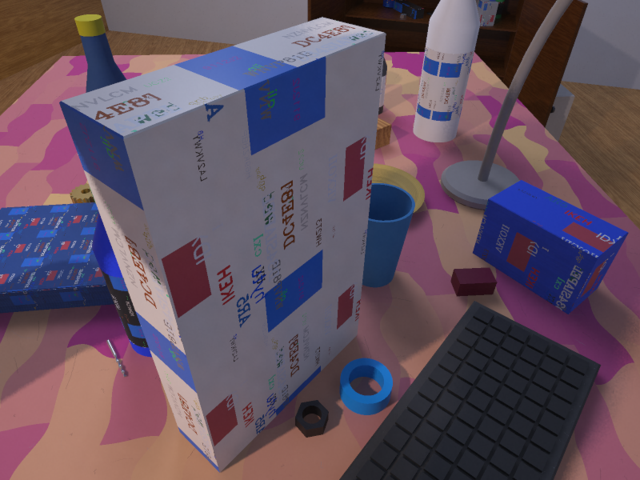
Input: How far away does pixel (398,413) sit from the point where this was shot (m)? Just the number.
Output: 0.406
Input: how far away is pixel (318,214) from the camera in this shot
(in m) Just the number.
Output: 0.326
Input: What's the spatial distance between pixel (26,200) and the block seen at (473,282) (m)? Just the number.
Output: 0.615
Input: Measure how far the nut seen at (309,410) and the cup seen at (386,232) are from each other. (in m) Just the number.
Output: 0.187
Input: Give me the depth of the cup seen at (386,232). (in m) Just the number.
Output: 0.476
